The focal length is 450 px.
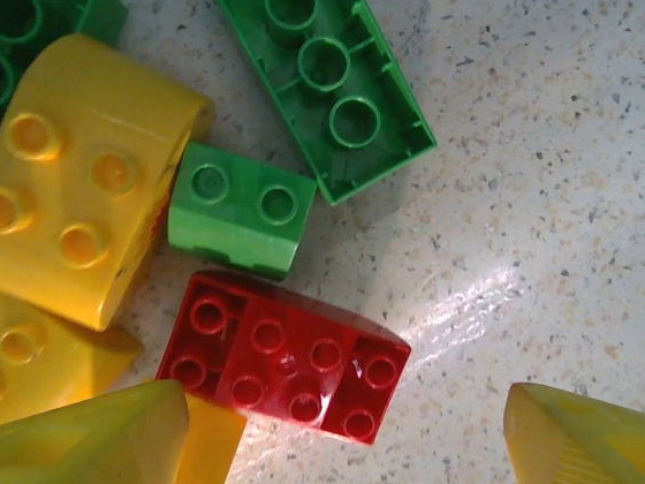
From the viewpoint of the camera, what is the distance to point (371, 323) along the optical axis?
5.39 inches

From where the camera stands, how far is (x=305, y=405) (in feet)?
0.411

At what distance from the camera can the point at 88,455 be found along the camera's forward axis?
0.063 meters

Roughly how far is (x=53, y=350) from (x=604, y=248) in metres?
0.168

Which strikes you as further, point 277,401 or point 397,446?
point 397,446

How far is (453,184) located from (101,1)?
105 mm

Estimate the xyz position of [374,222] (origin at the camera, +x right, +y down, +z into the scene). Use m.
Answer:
(0.016, -0.006, 0.139)

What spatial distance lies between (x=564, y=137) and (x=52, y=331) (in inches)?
6.24

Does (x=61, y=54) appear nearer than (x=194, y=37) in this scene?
Yes

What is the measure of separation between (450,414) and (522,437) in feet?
0.231

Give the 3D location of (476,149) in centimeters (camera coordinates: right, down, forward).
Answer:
(4.8, -2.9, 13.8)

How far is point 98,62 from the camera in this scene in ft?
0.315

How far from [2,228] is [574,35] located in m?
0.161

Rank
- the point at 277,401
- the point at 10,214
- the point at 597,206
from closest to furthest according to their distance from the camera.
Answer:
the point at 10,214 < the point at 277,401 < the point at 597,206

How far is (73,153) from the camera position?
0.301 ft

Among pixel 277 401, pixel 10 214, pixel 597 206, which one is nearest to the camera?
pixel 10 214

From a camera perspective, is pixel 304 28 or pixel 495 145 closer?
pixel 304 28

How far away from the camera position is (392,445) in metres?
0.150

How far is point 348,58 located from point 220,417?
0.339 feet

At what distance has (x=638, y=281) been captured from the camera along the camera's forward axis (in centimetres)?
15.0

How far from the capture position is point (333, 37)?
4.55 inches

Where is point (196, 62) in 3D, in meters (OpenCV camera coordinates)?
(-0.036, -0.051, 0.128)

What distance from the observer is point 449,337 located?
0.146m
